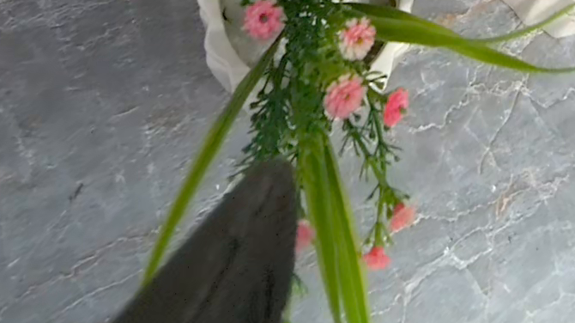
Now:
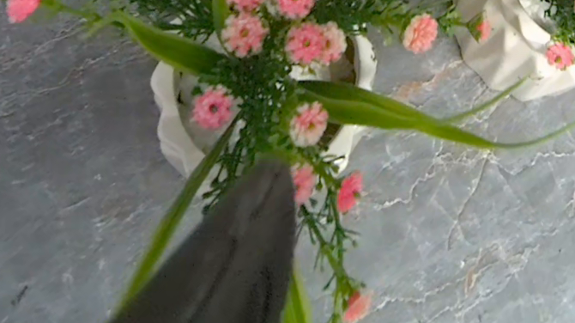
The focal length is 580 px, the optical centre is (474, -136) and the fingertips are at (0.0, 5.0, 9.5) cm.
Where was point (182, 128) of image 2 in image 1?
[228, 42]
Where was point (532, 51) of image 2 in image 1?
out of view
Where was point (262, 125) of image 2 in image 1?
[307, 41]
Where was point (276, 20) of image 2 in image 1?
out of view
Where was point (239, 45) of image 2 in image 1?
out of view
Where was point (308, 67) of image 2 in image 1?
out of view
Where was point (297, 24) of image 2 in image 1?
out of view
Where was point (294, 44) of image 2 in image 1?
out of view
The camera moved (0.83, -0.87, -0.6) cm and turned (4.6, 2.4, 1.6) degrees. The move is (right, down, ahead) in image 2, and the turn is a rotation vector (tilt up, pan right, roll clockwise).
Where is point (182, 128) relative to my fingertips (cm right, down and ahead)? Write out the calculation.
In image 1: (228, 42)
Lens distortion: small, but non-square pixels can throw off triangulation
Depth by eye ≈ 21.0 cm
Right of the camera ≈ -10.6 cm
Down from the camera ≈ 9.0 cm
Offset = (right, down, depth) − fingertips = (-10.6, 9.0, 21.0) − (0.0, 5.0, 9.5) = (-10.6, 4.0, 11.5) cm
Between the fingers? no
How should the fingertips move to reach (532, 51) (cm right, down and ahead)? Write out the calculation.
In image 1: out of view, so can't triangulate
Depth by eye ≈ 27.6 cm
Right of the camera ≈ 2.8 cm
Down from the camera ≈ 8.3 cm
Offset = (right, down, depth) − fingertips = (2.8, 8.3, 27.6) − (0.0, 5.0, 9.5) = (2.8, 3.3, 18.1) cm
Between the fingers? no
